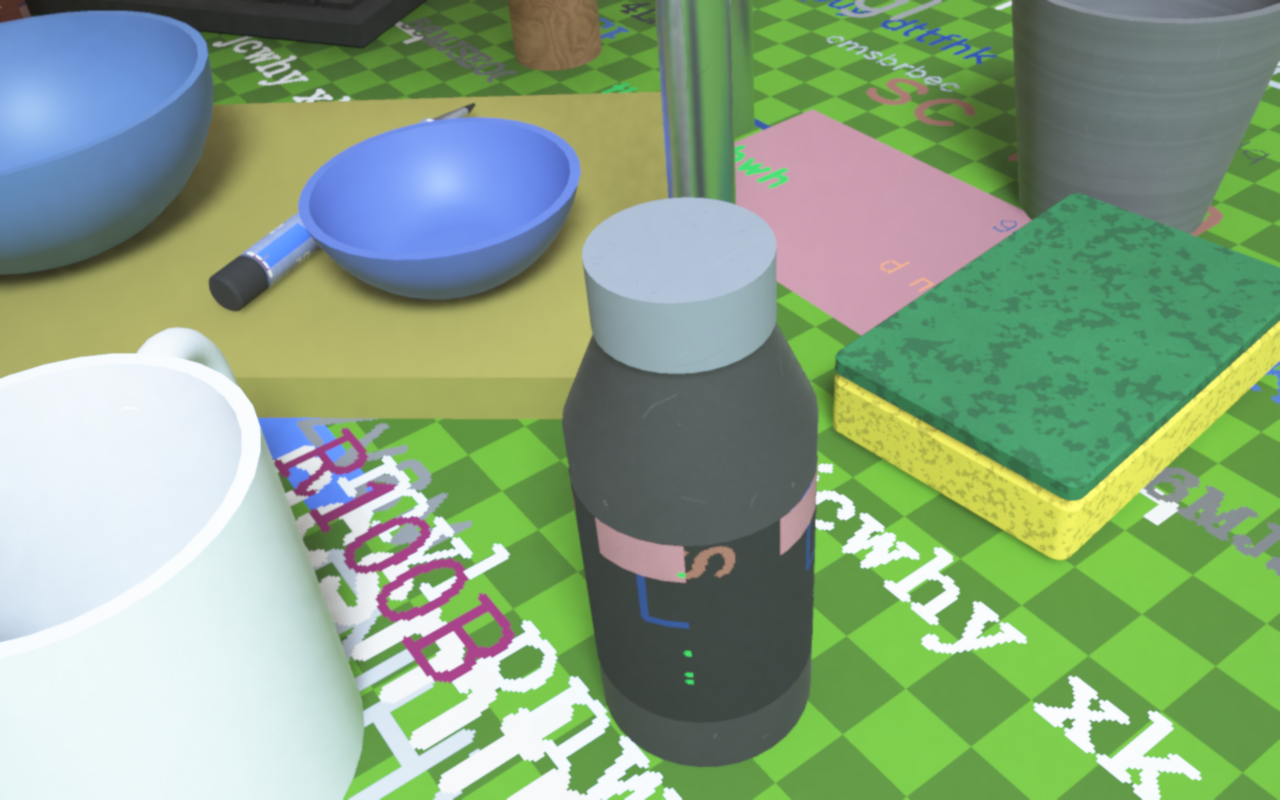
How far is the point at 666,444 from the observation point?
183mm

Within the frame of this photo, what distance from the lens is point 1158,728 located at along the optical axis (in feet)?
0.760

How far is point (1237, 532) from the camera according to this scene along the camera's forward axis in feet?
0.883

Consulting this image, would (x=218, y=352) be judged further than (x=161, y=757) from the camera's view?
Yes

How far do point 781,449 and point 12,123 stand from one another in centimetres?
34.6

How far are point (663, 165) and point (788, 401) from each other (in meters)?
0.219

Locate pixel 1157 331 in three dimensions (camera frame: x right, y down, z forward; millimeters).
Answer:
(126, -17, 287)

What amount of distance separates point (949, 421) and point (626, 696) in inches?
3.90

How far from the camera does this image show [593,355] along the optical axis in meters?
0.190

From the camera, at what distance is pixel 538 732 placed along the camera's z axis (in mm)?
242

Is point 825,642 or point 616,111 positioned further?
point 616,111

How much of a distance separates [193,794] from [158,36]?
291mm

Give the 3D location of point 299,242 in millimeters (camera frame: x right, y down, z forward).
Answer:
(-103, -47, 354)

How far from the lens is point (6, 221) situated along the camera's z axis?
326 millimetres

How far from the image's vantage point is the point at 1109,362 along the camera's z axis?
27.9 centimetres

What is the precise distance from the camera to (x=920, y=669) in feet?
0.810

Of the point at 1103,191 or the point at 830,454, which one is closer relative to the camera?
the point at 830,454
